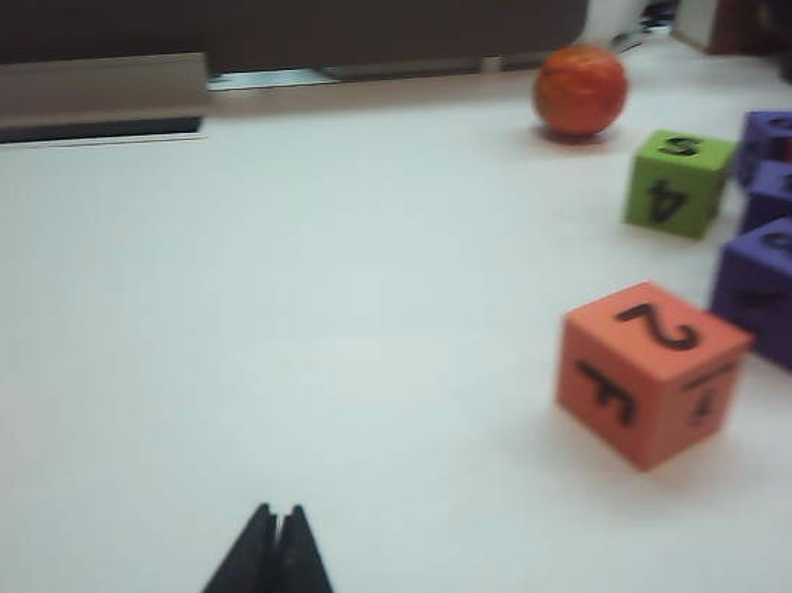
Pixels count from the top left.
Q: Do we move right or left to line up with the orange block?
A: right
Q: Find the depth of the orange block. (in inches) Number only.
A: 9.6
